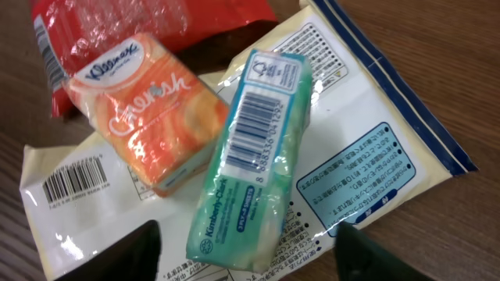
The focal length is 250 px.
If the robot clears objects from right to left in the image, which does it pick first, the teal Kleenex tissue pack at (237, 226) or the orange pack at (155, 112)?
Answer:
The teal Kleenex tissue pack
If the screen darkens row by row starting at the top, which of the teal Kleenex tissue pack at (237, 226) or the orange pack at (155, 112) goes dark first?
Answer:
The orange pack
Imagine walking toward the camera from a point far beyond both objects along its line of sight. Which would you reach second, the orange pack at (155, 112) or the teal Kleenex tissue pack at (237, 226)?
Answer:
The teal Kleenex tissue pack
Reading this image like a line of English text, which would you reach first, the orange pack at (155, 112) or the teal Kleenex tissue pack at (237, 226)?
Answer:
The orange pack
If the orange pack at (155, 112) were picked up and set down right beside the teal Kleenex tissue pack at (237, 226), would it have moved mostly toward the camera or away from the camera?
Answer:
Toward the camera
